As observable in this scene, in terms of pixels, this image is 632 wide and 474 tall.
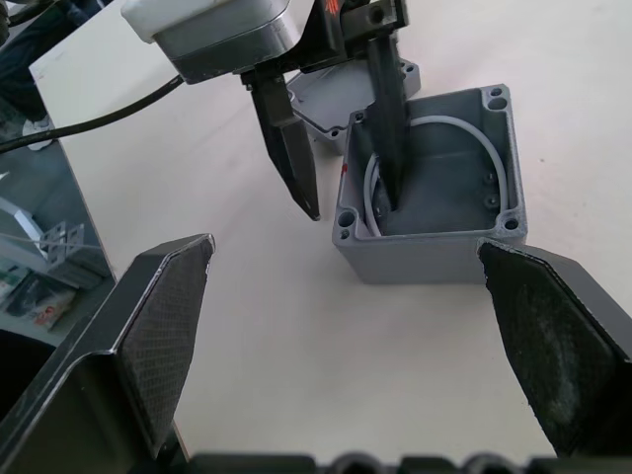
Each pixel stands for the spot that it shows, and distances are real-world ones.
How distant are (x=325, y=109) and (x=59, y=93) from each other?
41.2cm

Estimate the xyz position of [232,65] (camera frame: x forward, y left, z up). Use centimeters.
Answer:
(10.6, 2.3, 4.7)

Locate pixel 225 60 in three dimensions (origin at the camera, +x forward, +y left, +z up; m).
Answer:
(0.105, 0.024, 0.048)

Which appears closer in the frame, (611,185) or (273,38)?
(273,38)

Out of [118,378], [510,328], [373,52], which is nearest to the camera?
[118,378]

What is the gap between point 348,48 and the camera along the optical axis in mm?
153

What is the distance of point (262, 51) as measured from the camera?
10.1 centimetres

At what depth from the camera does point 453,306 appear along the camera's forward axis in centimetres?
16.5

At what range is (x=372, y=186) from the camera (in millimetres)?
180

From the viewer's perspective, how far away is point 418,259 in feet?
0.505

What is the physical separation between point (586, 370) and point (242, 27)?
0.103 m

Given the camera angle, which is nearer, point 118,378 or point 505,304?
point 118,378

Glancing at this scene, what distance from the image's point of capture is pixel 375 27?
14.2 cm

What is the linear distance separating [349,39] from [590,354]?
133mm

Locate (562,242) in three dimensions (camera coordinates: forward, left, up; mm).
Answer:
(163, -105, -2)

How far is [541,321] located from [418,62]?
22.4 cm

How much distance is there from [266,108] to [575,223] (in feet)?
0.464

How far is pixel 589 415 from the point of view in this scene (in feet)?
0.205

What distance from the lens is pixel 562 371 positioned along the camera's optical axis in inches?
2.69

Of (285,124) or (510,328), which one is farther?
(285,124)

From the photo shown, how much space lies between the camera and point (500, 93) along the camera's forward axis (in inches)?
6.39

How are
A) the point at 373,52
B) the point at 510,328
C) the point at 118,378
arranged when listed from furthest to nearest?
the point at 373,52 → the point at 510,328 → the point at 118,378

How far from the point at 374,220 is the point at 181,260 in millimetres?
110
